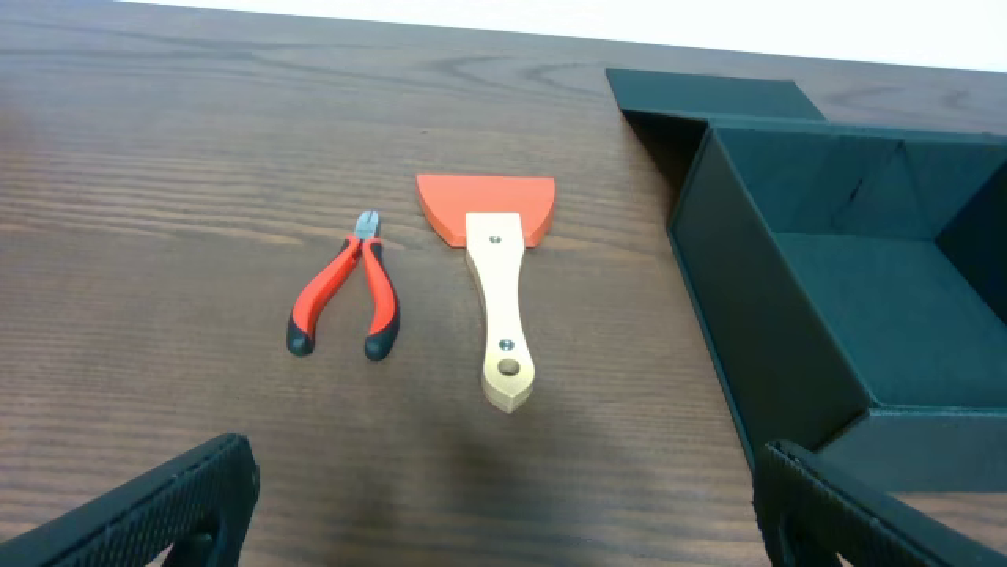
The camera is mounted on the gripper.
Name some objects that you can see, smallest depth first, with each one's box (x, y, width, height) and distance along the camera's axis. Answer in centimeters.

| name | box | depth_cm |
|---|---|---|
| red pliers | [286, 211, 114, 150] | 30.2 |
| orange scraper | [417, 175, 138, 238] | 31.3 |
| dark green bin | [609, 69, 398, 422] | 31.9 |

